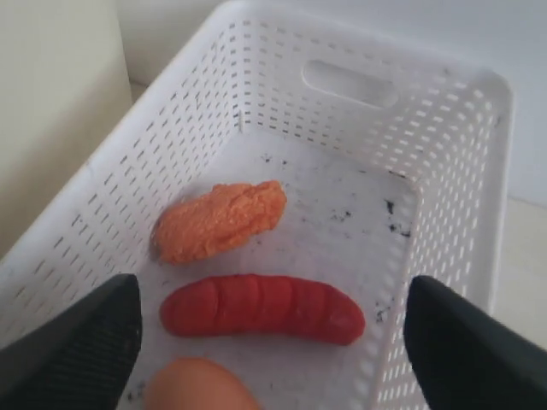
Work out how the tool tip must move in its own frame to touch the red sausage located at (261, 308). [millimeters] Tell me briefly.
Go 6 millimeters left, 42 millimeters down and 56 millimeters forward.
Forward distance along the gripper's pointing direction, fingertips to the white basket located at (444, 171) (millimeters)? Tell me briefly.
Around 115 millimeters to go.
How far across, left or right, is the white basket located at (444, 171) from the jaws (millimeters)? Tell me briefly.
That's 93 millimeters right.
